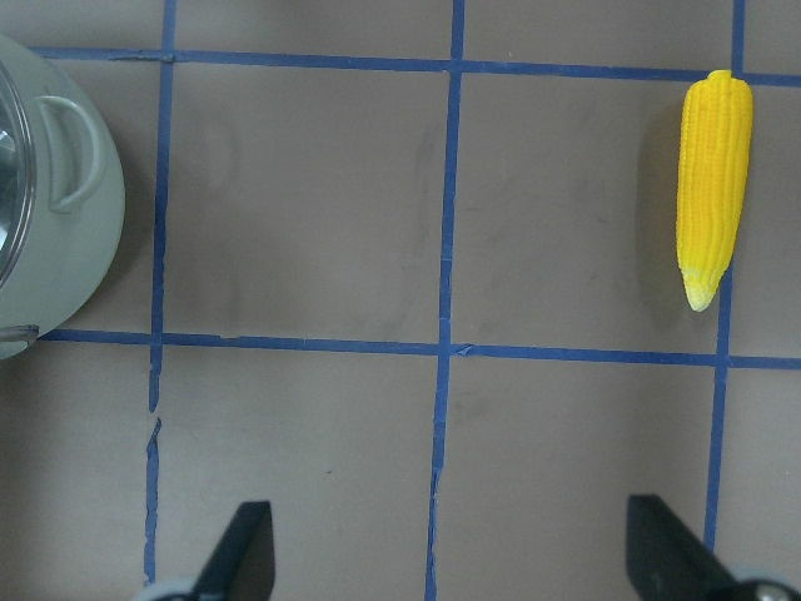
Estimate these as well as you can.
Only counting the approach direction, the lid at pixel (x=15, y=134) is forward of the fingertip plane by 20.2cm.
Aligning the fingers with the corn at pixel (x=719, y=103), as seen in the wrist camera, takes a vertical move of 17.9cm up.
The off-center distance of the lid at pixel (x=15, y=134) from the gripper centerline is 24.8cm to the left.
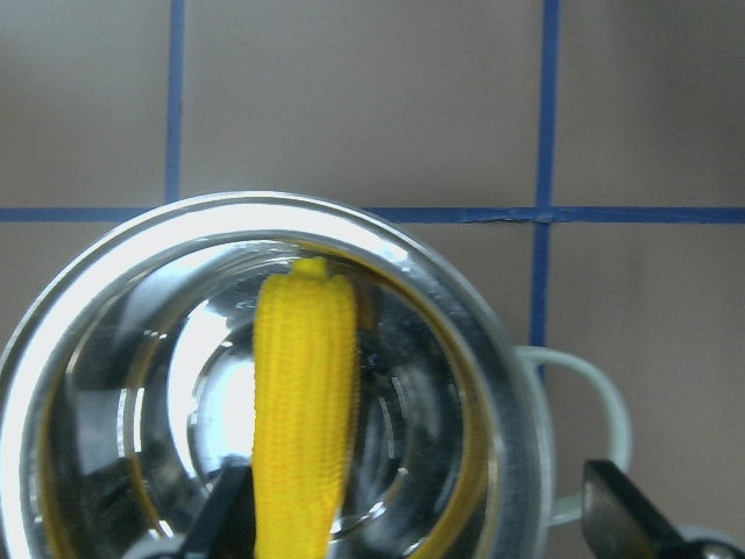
Only counting the approach direction, the corn at pixel (x=306, y=313) is forward of the fingertip plane by 10.1cm.
Aligning the fingers with the corn at pixel (x=306, y=313), as seen in the wrist camera, takes a vertical move of 3.2cm up.
The off-center distance of the corn at pixel (x=306, y=313) from the gripper centerline is 4.5cm to the left.
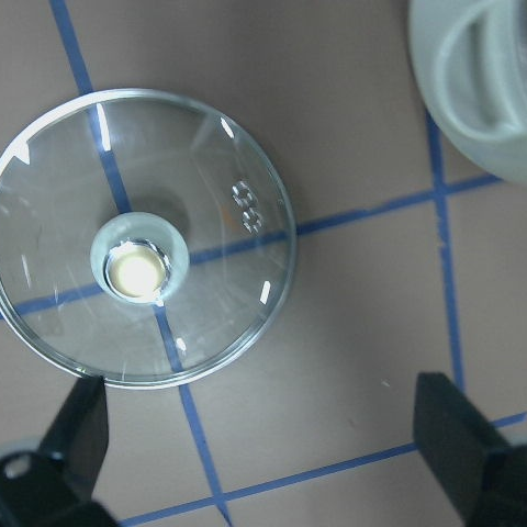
Only counting the approach direction, the lid at pixel (x=137, y=222) is forward of the fingertip plane by 20.1cm.
Aligning the fingers with the lid at pixel (x=137, y=222), as seen in the wrist camera, takes a vertical move of 2.5cm up.
The off-center distance of the lid at pixel (x=137, y=222) from the gripper centerline is 7.5cm to the left.
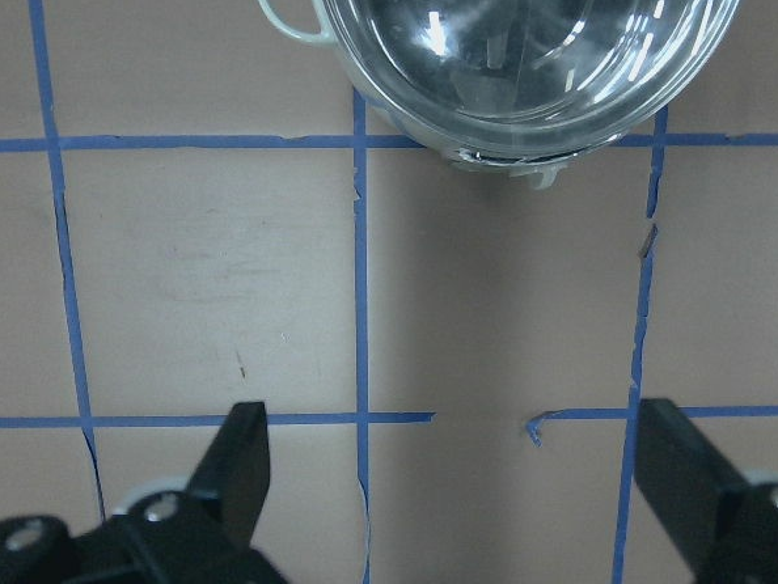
Only counting the approach direction, the lid at pixel (x=514, y=66) is forward of the fingertip plane by 30.3cm.
Aligning the fingers with the lid at pixel (x=514, y=66), as seen in the wrist camera, takes a vertical move of 12.1cm up.
The off-center distance of the lid at pixel (x=514, y=66) from the gripper centerline is 5.7cm to the right.
